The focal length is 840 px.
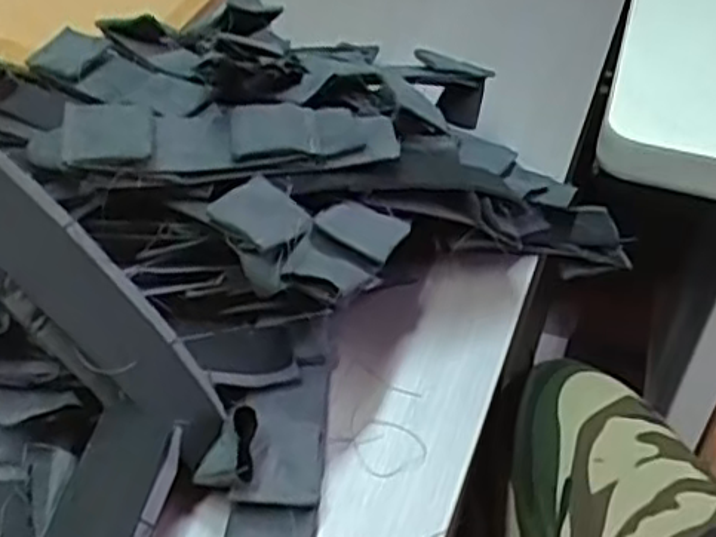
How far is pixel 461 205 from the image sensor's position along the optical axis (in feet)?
1.723

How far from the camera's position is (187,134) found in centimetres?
49.8

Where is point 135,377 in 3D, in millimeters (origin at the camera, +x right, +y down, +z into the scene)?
(-112, 55, 415)

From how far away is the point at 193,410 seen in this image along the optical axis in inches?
17.11

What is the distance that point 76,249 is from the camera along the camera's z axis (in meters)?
0.420

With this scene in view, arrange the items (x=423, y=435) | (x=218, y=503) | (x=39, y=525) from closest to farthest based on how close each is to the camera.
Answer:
1. (x=39, y=525)
2. (x=218, y=503)
3. (x=423, y=435)

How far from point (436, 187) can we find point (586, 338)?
0.876m

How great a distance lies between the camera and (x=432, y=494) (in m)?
0.445

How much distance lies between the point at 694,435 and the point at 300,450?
32.74 inches

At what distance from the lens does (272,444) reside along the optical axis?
442 millimetres

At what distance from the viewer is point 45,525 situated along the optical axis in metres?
0.382

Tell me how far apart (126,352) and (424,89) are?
307mm

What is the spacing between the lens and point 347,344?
20.06 inches

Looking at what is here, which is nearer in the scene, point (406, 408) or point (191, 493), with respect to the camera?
point (191, 493)

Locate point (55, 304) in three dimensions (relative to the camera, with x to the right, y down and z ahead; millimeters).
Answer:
(-149, 18, 405)

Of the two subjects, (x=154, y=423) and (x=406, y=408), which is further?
(x=406, y=408)

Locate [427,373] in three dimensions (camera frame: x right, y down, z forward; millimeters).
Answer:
(42, 63, 508)

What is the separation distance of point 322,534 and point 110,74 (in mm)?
355

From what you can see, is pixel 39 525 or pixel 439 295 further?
pixel 439 295

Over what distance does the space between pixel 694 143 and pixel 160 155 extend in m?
0.727

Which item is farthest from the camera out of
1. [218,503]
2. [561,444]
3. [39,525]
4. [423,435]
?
[561,444]

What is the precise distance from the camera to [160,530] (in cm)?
42.2

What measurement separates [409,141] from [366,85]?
0.072 meters
